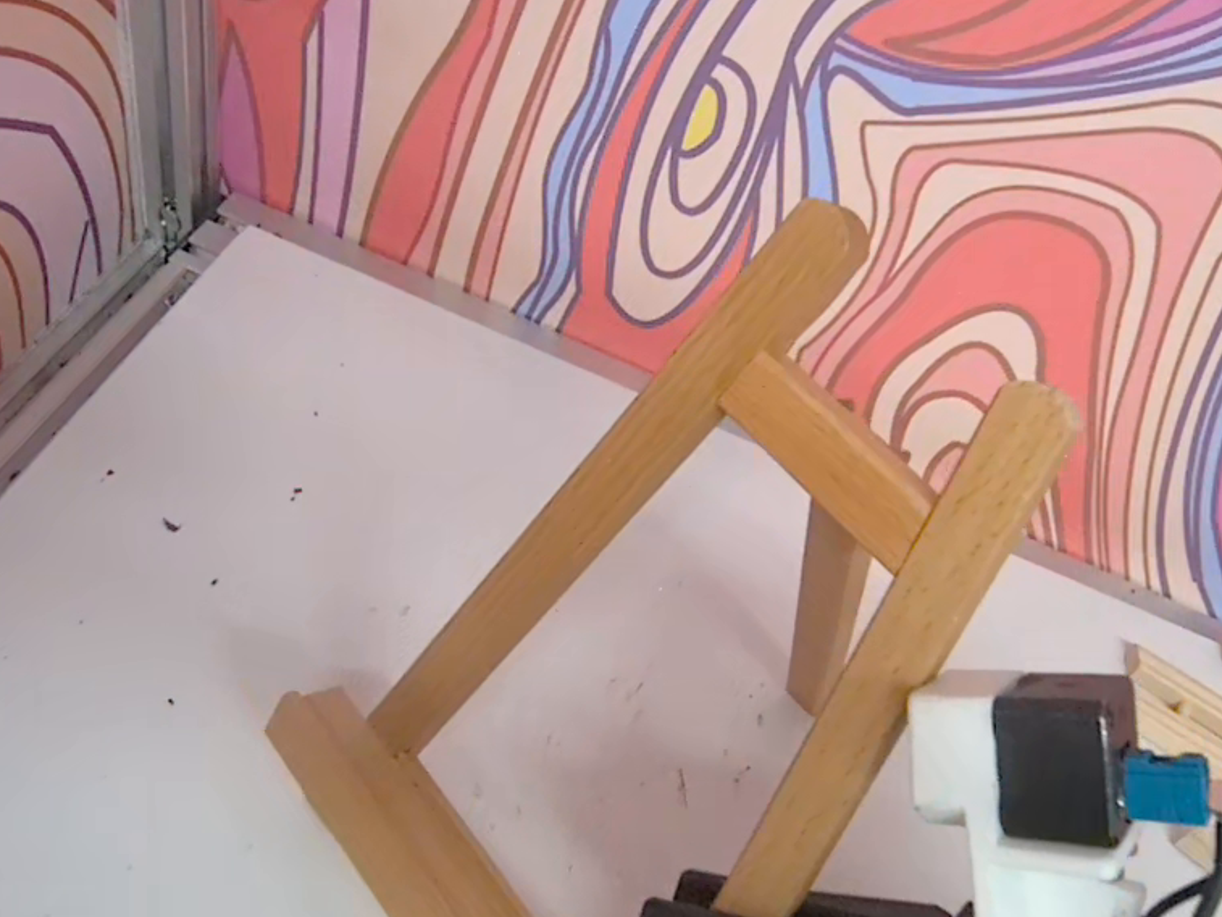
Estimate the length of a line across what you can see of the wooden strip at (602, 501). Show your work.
Physical size ≈ 22.8 cm
Edges: (392, 748), (848, 214)
Size in the image = √((848 − 392)² + (748 − 214)²) = 702 px
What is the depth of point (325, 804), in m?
0.38
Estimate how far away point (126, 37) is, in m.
0.55
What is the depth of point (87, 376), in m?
0.52
